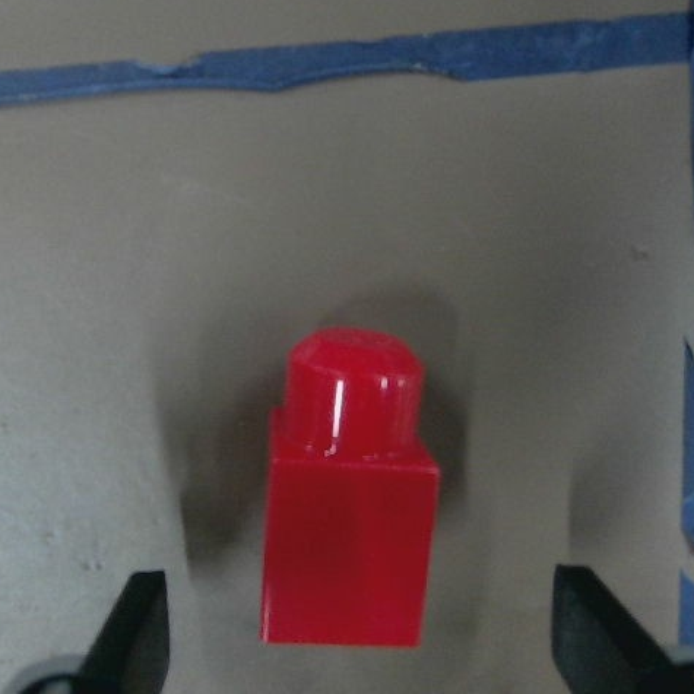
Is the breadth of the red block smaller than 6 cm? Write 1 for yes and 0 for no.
1
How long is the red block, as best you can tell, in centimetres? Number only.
6.0
